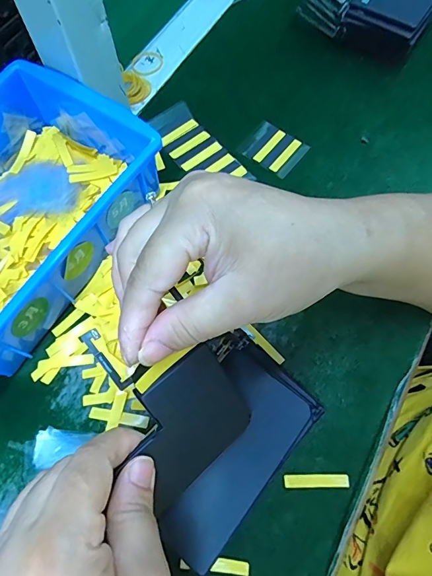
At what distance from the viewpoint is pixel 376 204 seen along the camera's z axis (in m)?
0.18

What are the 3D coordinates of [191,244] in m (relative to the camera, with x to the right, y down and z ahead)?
(-0.010, -0.017, 0.151)

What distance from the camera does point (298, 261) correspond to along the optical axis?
0.497 ft

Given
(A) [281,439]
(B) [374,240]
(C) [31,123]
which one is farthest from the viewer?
(C) [31,123]

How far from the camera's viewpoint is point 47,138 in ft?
1.07

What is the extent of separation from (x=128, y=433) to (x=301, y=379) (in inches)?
5.12

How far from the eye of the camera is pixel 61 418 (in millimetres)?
261

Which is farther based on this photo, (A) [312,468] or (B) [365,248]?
(A) [312,468]

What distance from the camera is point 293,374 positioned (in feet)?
0.88

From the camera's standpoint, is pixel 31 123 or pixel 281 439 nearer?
pixel 281 439

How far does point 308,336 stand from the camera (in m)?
0.28

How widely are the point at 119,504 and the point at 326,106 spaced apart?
35.0 centimetres

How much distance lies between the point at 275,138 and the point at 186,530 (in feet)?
1.00

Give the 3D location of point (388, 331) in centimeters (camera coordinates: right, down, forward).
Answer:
(12.2, 3.1, 27.6)

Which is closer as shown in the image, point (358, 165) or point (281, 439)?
point (281, 439)

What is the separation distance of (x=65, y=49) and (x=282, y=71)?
20.8 cm

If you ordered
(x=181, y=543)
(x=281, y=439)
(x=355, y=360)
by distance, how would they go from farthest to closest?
(x=355, y=360), (x=281, y=439), (x=181, y=543)

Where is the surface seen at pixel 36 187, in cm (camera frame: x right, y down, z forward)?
(-14.0, -7.8, 30.4)

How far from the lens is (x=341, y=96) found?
36.2cm

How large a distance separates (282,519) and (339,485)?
0.133 ft

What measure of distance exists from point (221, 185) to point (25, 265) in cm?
18.5

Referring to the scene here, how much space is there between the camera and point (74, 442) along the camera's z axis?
0.828 feet

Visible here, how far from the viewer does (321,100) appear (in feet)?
1.19
